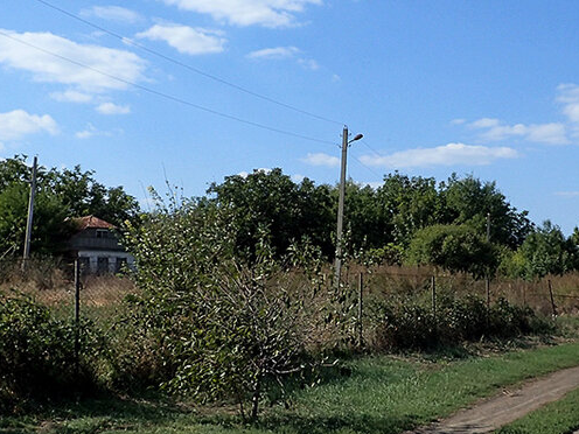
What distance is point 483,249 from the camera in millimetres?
43880

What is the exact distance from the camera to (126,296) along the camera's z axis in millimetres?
14077

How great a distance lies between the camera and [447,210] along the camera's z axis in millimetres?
62042

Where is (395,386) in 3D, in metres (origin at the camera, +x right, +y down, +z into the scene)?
(2.13, 3.44, 15.41)

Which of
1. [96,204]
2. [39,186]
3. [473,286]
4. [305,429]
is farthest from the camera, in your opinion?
[96,204]

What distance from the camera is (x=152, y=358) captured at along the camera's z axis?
526 inches

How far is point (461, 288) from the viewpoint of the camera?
27.4 m

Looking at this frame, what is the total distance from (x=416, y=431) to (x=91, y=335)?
5.43m

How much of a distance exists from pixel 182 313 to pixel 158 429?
2444 mm

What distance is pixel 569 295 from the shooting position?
42.4 metres

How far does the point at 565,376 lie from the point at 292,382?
7718 mm

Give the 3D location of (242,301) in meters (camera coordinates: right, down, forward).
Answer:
(-0.69, 1.29, 11.71)

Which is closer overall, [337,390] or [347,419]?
[347,419]

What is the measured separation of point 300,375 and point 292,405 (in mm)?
2966

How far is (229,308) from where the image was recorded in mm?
11718

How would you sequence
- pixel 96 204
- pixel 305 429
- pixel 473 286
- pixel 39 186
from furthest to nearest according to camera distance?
1. pixel 96 204
2. pixel 39 186
3. pixel 473 286
4. pixel 305 429

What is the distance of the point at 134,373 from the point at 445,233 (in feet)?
103

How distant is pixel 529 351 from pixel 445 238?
59.9 ft

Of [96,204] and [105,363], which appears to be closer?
[105,363]

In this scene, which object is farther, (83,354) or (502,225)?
(502,225)

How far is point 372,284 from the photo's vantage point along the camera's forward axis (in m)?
26.5

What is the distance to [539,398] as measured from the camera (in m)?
15.0

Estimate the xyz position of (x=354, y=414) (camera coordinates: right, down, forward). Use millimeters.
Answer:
(1046, 3195, 12306)
